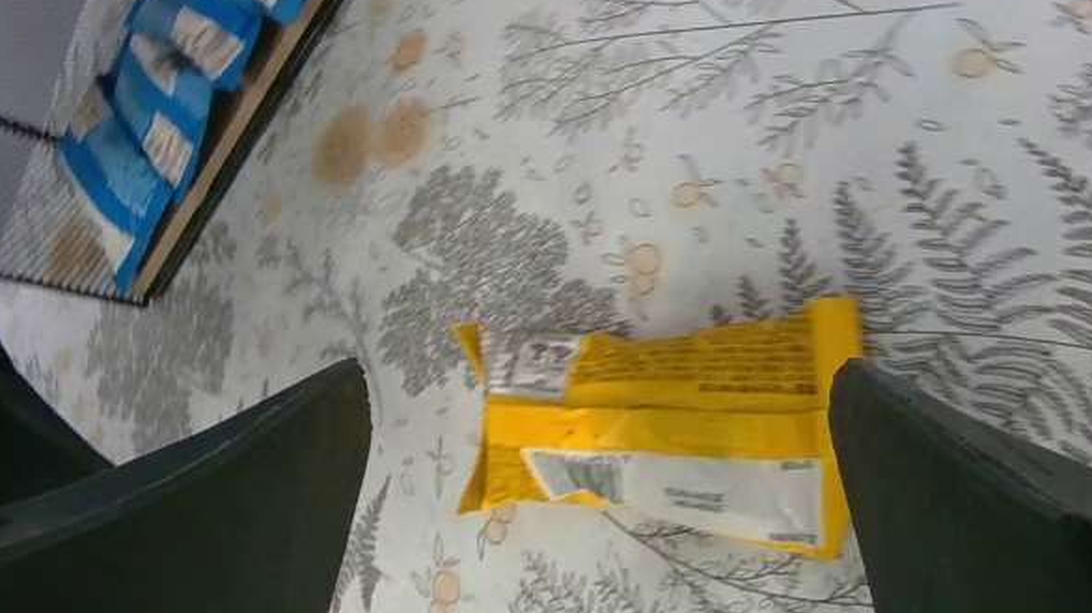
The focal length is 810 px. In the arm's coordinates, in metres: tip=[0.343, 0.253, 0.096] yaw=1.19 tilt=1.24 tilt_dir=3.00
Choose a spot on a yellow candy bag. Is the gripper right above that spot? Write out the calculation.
Yellow candy bag: pixel (673, 427)
Spot straight below the gripper: (753, 416)
Error right in the image ≈ -0.022 m
Error up in the image ≈ -0.001 m
Image right, in the arm's axes = (cos(yaw), sin(yaw)) = (cos(1.19), sin(1.19)) = (0.372, 0.928)
Image up, in the arm's axes = (-sin(yaw), cos(yaw)) = (-0.928, 0.372)
Move = error right × image right + error up × image up = -0.022 × (0.372, 0.928) + (-0.001) × (-0.928, 0.372) = (-0.007, -0.021) m
Goal = tip + move = (0.343, 0.253) + (-0.007, -0.021) = (0.336, 0.232) m
Distance to move = √((-0.007)² + (-0.021)²) = 0.022 m
Lined up (within 0.02 m)? 0.022 ≥ 0.02, so no
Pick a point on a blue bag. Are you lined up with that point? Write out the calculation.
Blue bag: pixel (196, 10)
Spot straight below the gripper: (753, 416)
Error right in the image ≈ -0.264 m
Error up in the image ≈ 0.211 m
Image right, in the arm's axes = (cos(yaw), sin(yaw)) = (cos(1.19), sin(1.19)) = (0.372, 0.928)
Image up, in the arm's axes = (-sin(yaw), cos(yaw)) = (-0.928, 0.372)
Move = error right × image right + error up × image up = -0.264 × (0.372, 0.928) + 0.211 × (-0.928, 0.372) = (-0.294, -0.167) m
Goal = tip + move = (0.343, 0.253) + (-0.294, -0.167) = (0.049, 0.086) m
Distance to move = √((-0.294)² + (-0.167)²) = 0.338 m
Lined up (within 0.02 m)? 0.338 ≥ 0.02, so no
